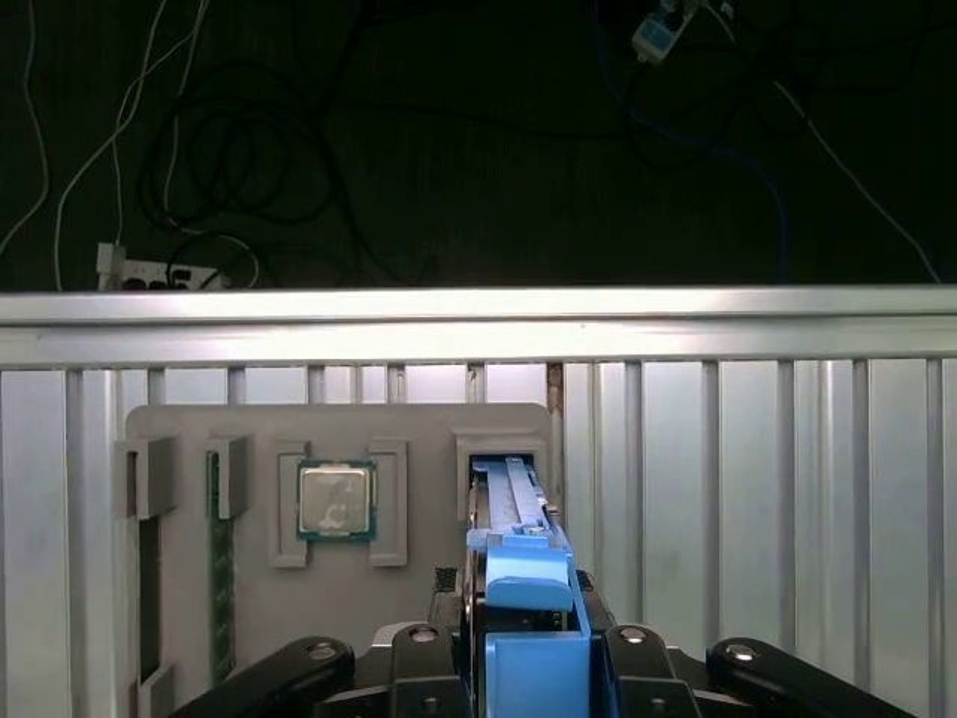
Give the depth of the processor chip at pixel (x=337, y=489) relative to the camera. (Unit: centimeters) 27.6 cm.
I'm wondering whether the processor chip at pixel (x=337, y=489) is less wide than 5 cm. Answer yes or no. Yes.
